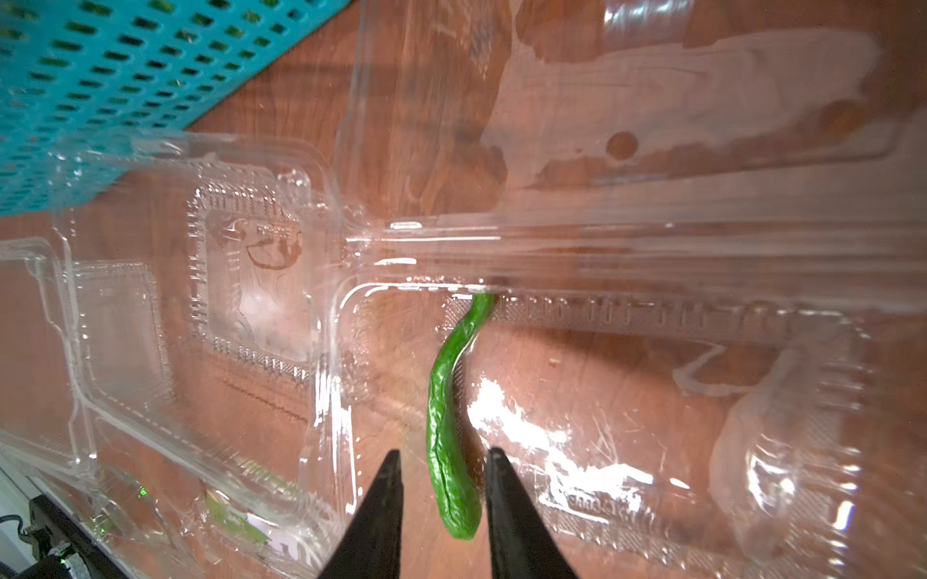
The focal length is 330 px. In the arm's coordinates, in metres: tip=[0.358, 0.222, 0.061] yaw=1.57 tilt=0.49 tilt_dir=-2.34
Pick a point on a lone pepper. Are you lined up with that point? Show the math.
Lone pepper: at (442, 417)
Spot straight below the gripper: (496, 396)
Error right in the image ~ -0.022 m
Error up in the image ~ -0.009 m
Image right, in the arm's axes = (cos(yaw), sin(yaw)) = (cos(1.57), sin(1.57)) = (0.001, 1.000)
Image up, in the arm's axes = (-sin(yaw), cos(yaw)) = (-1.000, 0.001)
Move = error right * image right + error up * image up = -0.022 * (0.001, 1.000) + (-0.009) * (-1.000, 0.001) = (0.009, -0.022) m
New position = tip + move = (0.358, 0.222) + (0.009, -0.022) = (0.367, 0.200) m
Length of the move = sqrt(0.009**2 + (-0.022)**2) = 0.024 m
Lined up (within 0.02 m)? 0.024 >= 0.02, so no
